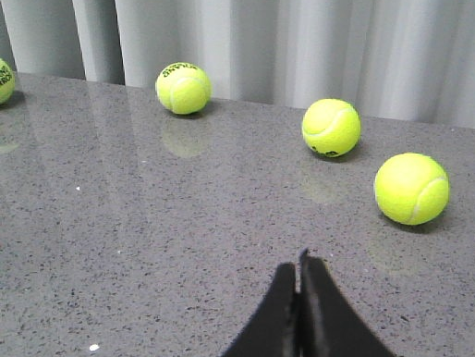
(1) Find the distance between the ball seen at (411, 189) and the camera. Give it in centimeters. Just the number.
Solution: 39.5
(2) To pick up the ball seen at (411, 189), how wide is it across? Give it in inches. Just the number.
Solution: 2.6
